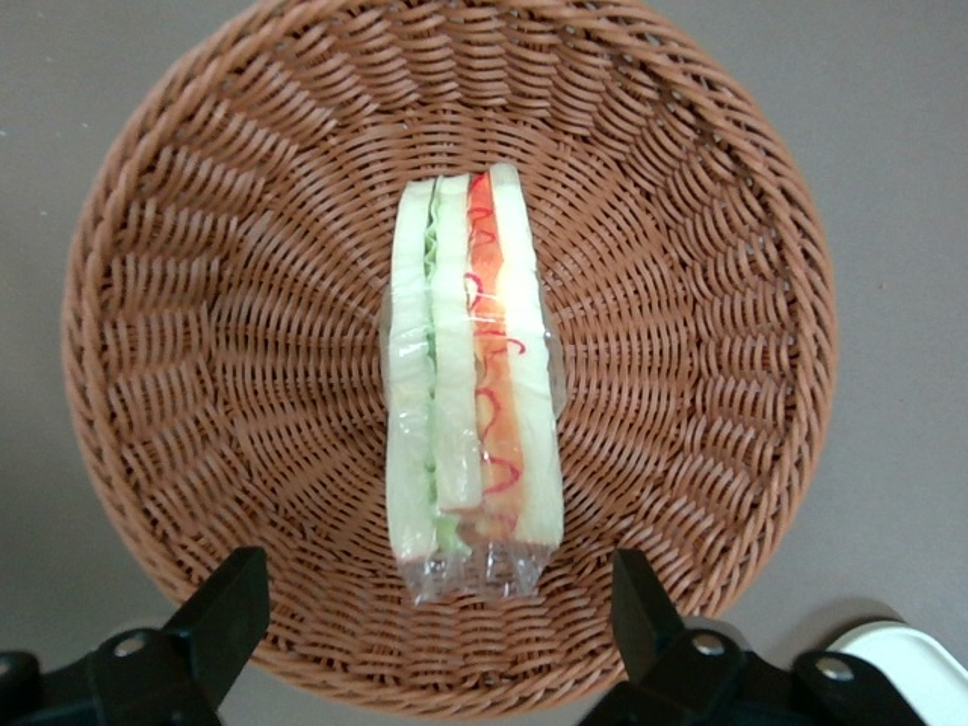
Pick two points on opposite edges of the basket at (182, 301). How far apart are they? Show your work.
Physical size ≈ 29.1 cm
Edge pixels: (64, 359), (835, 359)
Apparent size = 835 - 64 = 771 px
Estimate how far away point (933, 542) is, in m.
0.296
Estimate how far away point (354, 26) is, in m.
0.208
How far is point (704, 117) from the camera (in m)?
0.205
